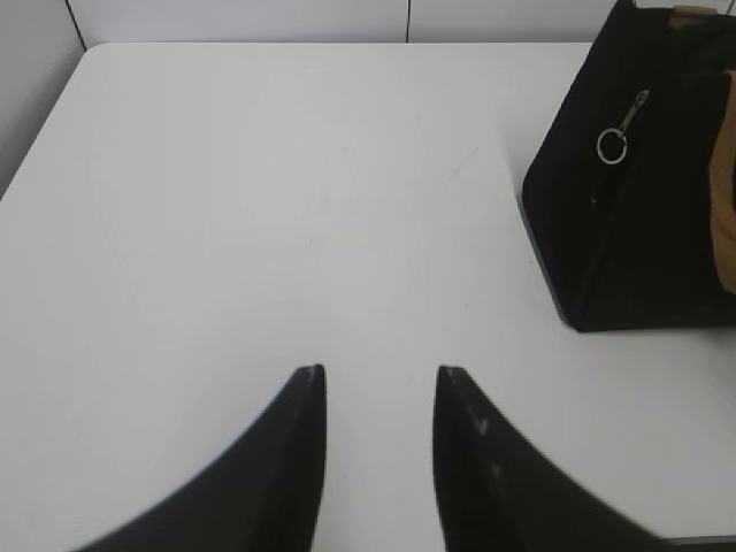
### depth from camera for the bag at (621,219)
about 32.5 centimetres

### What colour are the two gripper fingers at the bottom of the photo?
The gripper fingers are black.

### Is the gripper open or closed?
It is open.

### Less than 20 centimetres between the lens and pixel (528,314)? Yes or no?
no

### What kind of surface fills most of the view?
It is a plain, smooth white surface with thin dark lines near its edges.

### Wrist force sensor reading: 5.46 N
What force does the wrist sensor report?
5.46 N

